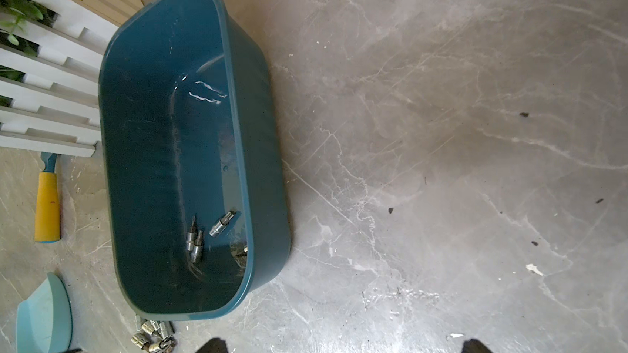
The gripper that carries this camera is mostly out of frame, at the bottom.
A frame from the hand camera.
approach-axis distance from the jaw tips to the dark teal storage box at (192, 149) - 21.7 cm
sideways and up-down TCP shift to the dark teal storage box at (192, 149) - left by 16.7 cm, then up by 1.8 cm
